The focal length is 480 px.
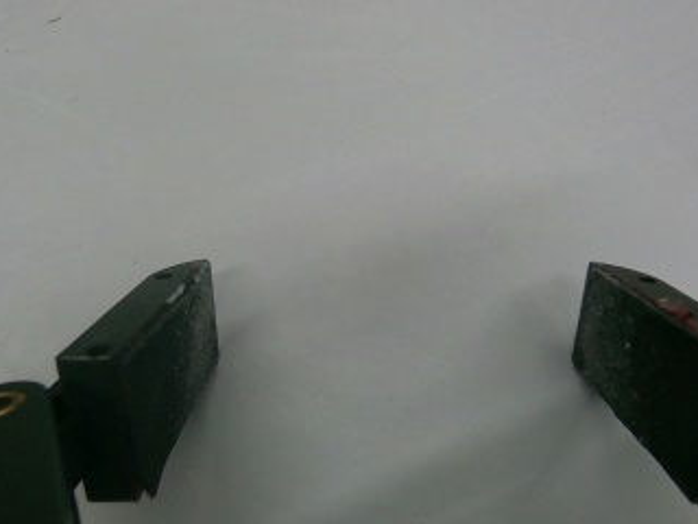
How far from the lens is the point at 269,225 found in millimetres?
123

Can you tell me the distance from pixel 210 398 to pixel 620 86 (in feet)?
0.479

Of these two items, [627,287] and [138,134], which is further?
[138,134]

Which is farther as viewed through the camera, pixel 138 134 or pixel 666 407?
pixel 138 134

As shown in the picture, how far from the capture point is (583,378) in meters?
0.104

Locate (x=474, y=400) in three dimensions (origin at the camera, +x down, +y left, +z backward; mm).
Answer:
(30, -27, -102)

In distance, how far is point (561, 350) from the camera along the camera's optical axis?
0.352 feet

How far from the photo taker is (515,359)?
0.106 m

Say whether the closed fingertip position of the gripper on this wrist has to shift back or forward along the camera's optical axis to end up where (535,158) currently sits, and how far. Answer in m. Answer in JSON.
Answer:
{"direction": "forward", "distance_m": 0.018}

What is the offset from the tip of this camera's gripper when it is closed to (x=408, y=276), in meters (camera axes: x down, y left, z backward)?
(-0.004, -0.005, -0.002)

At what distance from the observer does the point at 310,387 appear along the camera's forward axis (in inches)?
4.11

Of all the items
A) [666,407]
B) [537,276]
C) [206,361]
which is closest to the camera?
[666,407]

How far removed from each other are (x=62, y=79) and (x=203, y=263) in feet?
0.337

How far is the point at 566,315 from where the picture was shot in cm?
11.1

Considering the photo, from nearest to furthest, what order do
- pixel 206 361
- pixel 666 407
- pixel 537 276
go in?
pixel 666 407 < pixel 206 361 < pixel 537 276

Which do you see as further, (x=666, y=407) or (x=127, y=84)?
(x=127, y=84)

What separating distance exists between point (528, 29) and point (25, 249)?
0.164 meters

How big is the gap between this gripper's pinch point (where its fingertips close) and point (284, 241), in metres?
0.030

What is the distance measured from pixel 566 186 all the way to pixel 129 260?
116 millimetres

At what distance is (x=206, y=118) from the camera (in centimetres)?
14.0

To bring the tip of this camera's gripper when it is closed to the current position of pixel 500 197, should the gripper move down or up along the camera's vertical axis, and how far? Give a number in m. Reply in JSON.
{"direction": "up", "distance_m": 0.025}

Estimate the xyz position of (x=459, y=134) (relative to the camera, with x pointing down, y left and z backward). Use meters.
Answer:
(-0.037, -0.032, -0.136)

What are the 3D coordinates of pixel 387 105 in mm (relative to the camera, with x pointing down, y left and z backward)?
(-47, -11, -141)

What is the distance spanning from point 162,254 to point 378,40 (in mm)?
97

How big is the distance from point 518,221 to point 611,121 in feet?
0.155

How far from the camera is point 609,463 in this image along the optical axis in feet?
0.316

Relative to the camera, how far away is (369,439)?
0.099m
